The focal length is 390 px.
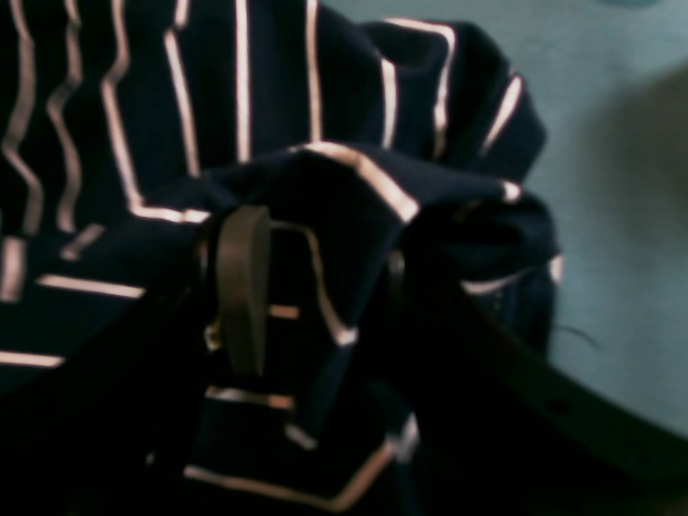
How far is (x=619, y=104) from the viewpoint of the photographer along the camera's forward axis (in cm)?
17.6

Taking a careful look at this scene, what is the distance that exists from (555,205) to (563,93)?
0.171 feet

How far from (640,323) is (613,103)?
9.2 cm

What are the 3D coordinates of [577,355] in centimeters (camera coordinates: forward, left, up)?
(14.8, -8.3, -3.5)

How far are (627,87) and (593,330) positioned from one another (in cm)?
10.7

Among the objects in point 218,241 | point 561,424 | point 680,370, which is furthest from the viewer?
point 680,370

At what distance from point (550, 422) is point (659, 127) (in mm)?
175

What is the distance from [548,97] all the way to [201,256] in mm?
164

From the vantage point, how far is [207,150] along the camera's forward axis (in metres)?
0.13

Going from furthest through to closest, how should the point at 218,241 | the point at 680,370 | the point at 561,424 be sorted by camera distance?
the point at 680,370 > the point at 218,241 > the point at 561,424

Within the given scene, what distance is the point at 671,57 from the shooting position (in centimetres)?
18.2

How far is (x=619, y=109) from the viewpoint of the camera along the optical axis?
6.89 inches

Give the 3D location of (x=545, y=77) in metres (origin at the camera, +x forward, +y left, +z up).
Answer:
(0.178, -0.086, 0.078)

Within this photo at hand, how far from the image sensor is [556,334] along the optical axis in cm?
15.0

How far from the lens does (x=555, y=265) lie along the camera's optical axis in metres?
0.15

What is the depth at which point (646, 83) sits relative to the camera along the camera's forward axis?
0.586 ft

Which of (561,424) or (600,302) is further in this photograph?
(600,302)

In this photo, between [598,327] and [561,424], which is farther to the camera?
[598,327]

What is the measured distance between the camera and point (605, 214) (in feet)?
0.53

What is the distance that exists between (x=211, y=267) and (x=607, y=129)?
0.17 m

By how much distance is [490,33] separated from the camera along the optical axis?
7.21 inches

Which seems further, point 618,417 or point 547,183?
point 547,183

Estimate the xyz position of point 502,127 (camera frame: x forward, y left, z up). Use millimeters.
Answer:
(124, -48, 40)
